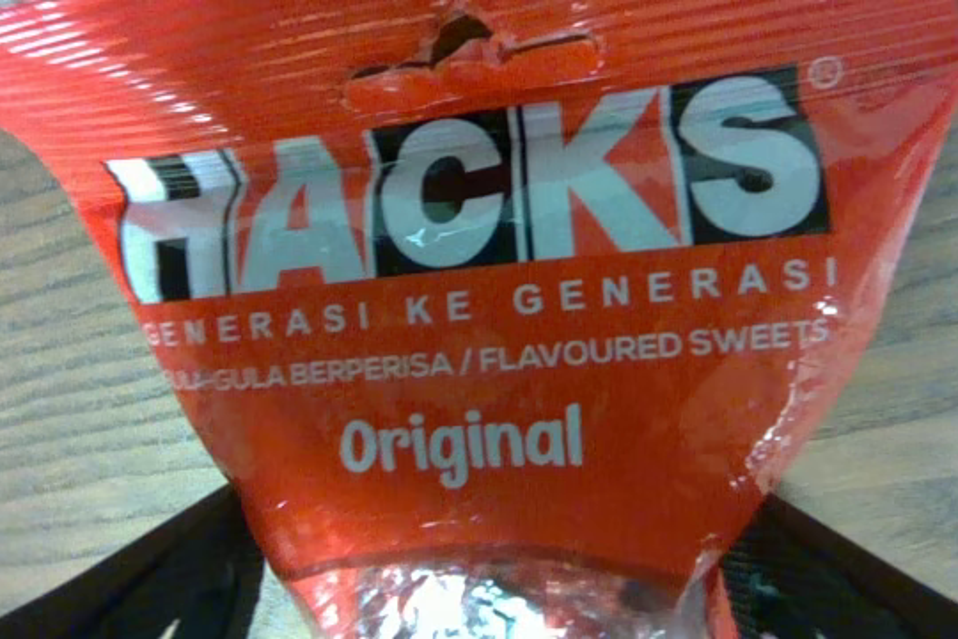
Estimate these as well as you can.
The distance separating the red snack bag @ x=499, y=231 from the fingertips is 2 in.
